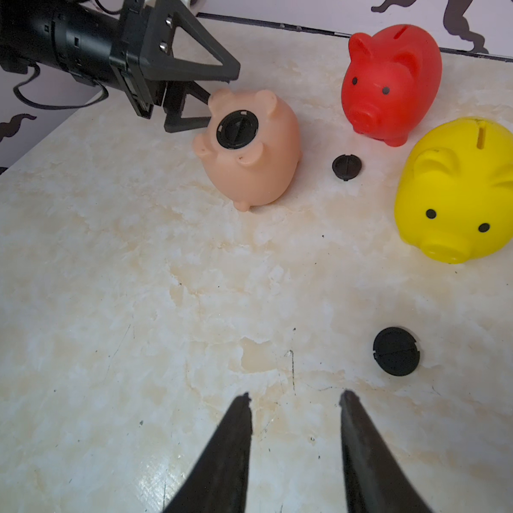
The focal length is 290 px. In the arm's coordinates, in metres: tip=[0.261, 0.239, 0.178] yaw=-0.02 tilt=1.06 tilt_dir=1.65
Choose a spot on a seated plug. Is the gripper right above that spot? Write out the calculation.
Seated plug: pixel (237, 129)
Where the gripper would land: (330, 436)
Offset right in the picture ≈ -0.070 m
Offset up in the picture ≈ 0.240 m
Picture right, in the arm's axes = (cos(yaw), sin(yaw)) = (cos(-0.02), sin(-0.02)) = (1.000, -0.020)
Picture up, in the arm's axes = (-sin(yaw), cos(yaw)) = (0.020, 1.000)
Move = offset right * picture right + offset up * picture up = -0.070 * (1.000, -0.020) + 0.240 * (0.020, 1.000) = (-0.065, 0.241) m
Goal = tip + move = (0.261, 0.239) + (-0.065, 0.241) = (0.196, 0.480) m
Distance to move = sqrt((-0.065)^2 + 0.241^2) = 0.250 m
Lined up (within 0.02 m)? 0.250 >= 0.02, so no
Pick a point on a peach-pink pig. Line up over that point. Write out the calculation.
Peach-pink pig: pixel (263, 151)
Where the gripper would land: (330, 436)
Offset right in the picture ≈ -0.043 m
Offset up in the picture ≈ 0.209 m
Picture right, in the arm's axes = (cos(yaw), sin(yaw)) = (cos(-0.02), sin(-0.02)) = (1.000, -0.020)
Picture up, in the arm's axes = (-sin(yaw), cos(yaw)) = (0.020, 1.000)
Move = offset right * picture right + offset up * picture up = -0.043 * (1.000, -0.020) + 0.209 * (0.020, 1.000) = (-0.039, 0.210) m
Goal = tip + move = (0.261, 0.239) + (-0.039, 0.210) = (0.222, 0.449) m
Distance to move = sqrt((-0.039)^2 + 0.210^2) = 0.214 m
Lined up before moving (within 0.02 m)? 0.214 >= 0.02, so no
